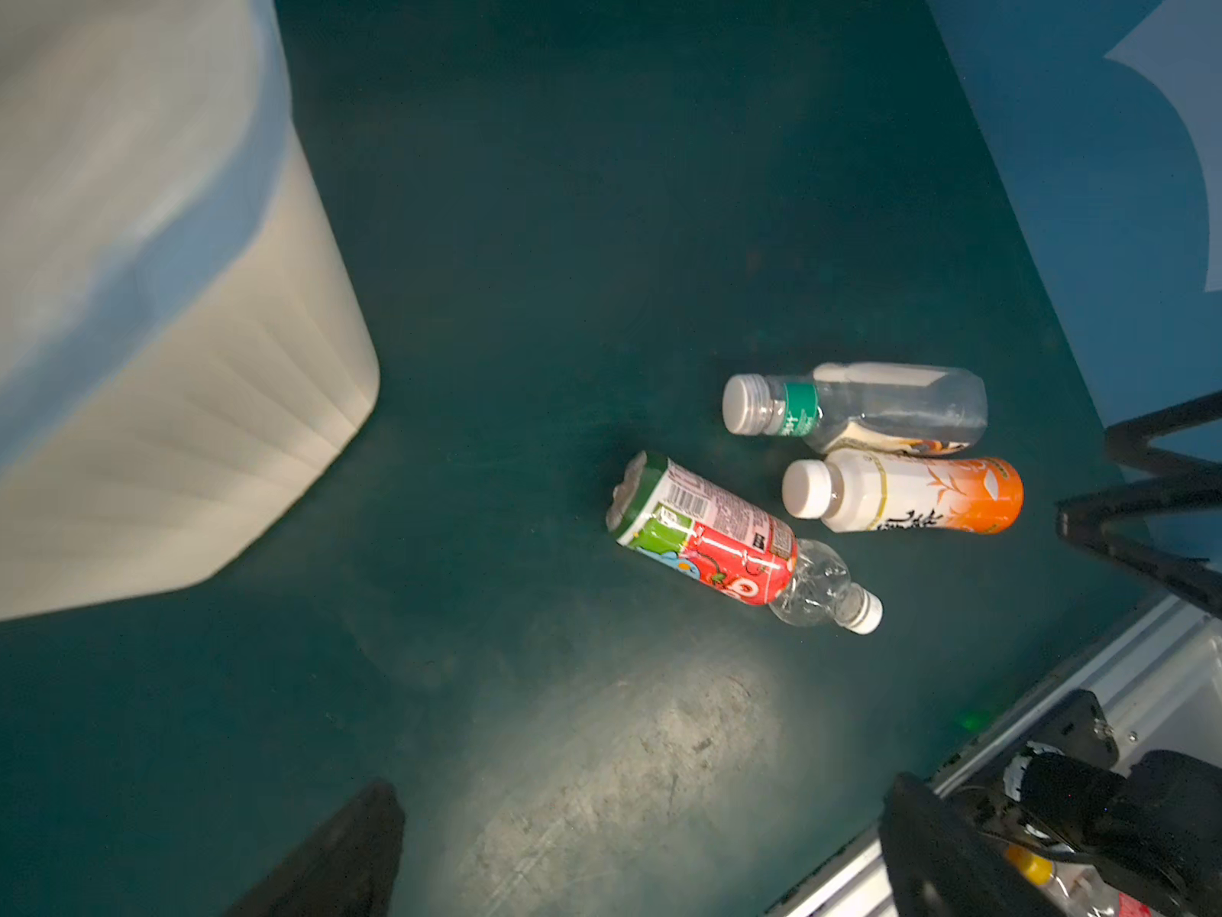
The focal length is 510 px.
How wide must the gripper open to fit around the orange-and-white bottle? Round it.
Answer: Side to side, the width of the orange-and-white bottle is about 5 centimeters.
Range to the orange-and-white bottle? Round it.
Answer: The orange-and-white bottle has a depth from the camera of 37 centimeters.
